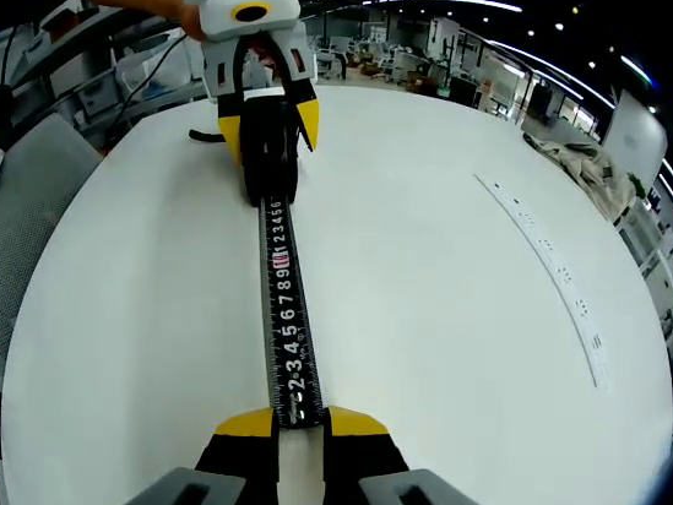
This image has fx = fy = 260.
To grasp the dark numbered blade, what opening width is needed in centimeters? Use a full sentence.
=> Measured across, the dark numbered blade comes to 2.4 cm.
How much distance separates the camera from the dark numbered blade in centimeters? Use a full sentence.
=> From the look of it, the dark numbered blade is 11.6 cm from the camera.
